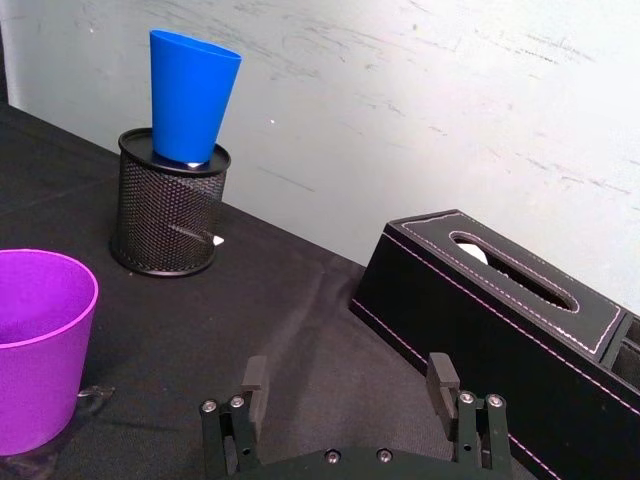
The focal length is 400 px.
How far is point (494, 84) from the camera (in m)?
0.565
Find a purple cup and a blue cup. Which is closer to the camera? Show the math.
Purple cup: pixel (47, 289), depth ≈ 19.7 cm
Blue cup: pixel (194, 72), depth ≈ 25.9 cm
Compare the depths: 19.7 < 25.9
Closer: purple cup
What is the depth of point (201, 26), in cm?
68.6
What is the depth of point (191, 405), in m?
0.237
